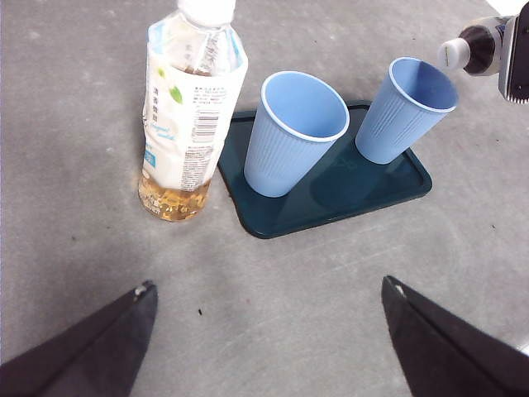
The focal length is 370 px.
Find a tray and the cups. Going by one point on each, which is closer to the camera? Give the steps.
Tray: pixel (364, 194), depth: about 43.9 cm
Cups: pixel (293, 131), depth: about 30.2 cm
Depths: 30.2 < 43.9
Answer: cups
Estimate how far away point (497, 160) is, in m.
0.567
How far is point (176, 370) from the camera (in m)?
0.287
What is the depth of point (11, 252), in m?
0.295
